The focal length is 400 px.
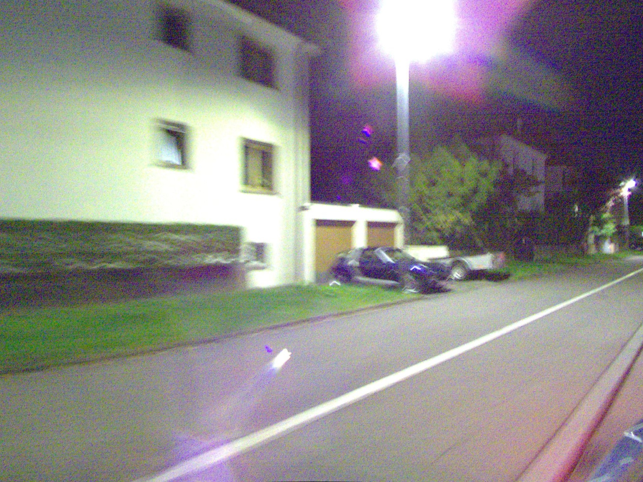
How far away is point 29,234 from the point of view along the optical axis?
627cm

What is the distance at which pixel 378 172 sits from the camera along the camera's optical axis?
16656mm

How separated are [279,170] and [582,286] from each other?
31.0ft

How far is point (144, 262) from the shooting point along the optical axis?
766 centimetres

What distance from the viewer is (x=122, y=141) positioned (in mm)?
8513

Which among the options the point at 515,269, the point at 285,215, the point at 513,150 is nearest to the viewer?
the point at 285,215

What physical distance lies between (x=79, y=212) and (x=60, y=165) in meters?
0.91

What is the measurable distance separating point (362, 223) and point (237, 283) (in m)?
6.81

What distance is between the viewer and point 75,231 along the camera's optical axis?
260 inches

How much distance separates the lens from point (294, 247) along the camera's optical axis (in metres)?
12.1

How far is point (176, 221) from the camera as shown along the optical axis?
30.7 ft

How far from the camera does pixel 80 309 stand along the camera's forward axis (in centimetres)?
648

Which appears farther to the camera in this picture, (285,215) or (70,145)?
(285,215)

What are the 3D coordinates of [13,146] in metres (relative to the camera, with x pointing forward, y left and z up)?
(7.15, 5.59, 1.66)

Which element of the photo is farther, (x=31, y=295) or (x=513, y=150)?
(x=513, y=150)

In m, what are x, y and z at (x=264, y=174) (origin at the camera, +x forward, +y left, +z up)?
(11.88, 1.71, 1.92)

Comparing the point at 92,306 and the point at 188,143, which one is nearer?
the point at 92,306

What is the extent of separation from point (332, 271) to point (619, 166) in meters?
35.9

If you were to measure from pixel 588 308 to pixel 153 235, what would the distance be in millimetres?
8747

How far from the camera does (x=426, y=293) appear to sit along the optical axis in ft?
32.1

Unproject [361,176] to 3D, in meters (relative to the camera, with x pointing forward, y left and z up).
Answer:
(18.87, -1.91, 2.93)

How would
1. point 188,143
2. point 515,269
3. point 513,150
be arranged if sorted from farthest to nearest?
point 513,150 > point 515,269 > point 188,143

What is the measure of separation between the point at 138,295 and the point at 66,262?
1.36 metres
